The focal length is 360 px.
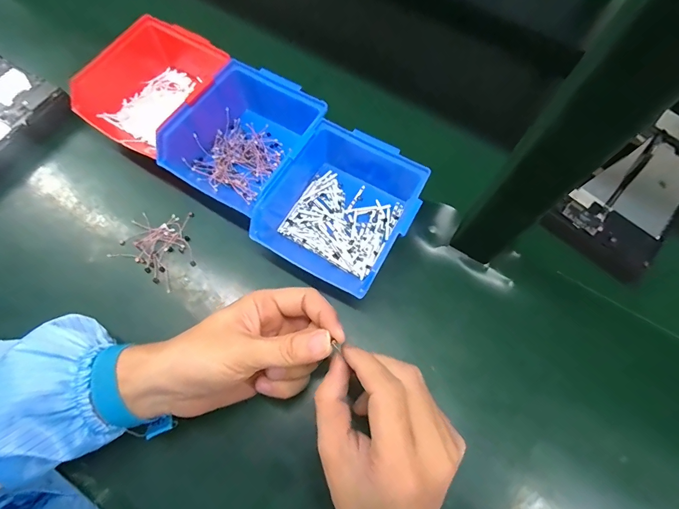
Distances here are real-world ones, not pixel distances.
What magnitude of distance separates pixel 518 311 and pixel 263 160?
308 mm

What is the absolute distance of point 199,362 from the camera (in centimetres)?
23.5

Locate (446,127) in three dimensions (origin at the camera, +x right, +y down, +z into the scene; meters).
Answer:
(0.179, -0.213, 0.611)

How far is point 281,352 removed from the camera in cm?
23.7

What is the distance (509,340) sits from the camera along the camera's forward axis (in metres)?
0.350

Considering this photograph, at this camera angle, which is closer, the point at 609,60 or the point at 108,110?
the point at 609,60

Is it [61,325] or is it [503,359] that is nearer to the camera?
[61,325]

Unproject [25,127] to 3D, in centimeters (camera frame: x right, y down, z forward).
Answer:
(-34.2, -13.8, 39.7)

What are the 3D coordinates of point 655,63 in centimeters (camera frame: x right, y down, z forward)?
(14.3, -8.6, 16.5)

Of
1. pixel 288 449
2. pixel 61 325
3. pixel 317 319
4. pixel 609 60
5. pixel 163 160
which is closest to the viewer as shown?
pixel 609 60

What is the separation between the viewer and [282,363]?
0.780 feet

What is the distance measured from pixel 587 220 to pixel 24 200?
0.592 meters

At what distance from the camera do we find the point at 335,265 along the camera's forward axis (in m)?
0.364

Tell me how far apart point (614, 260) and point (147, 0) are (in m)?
0.833

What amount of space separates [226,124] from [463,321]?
332 millimetres

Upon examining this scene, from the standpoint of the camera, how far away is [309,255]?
367 millimetres

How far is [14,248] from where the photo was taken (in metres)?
0.381

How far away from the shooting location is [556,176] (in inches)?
9.53

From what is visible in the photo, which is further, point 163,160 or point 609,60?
point 163,160

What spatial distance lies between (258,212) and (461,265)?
0.684 feet

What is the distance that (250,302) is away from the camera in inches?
10.38

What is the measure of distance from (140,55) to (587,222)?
52.1 centimetres

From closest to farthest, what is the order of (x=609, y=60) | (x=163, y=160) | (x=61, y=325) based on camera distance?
(x=609, y=60), (x=61, y=325), (x=163, y=160)
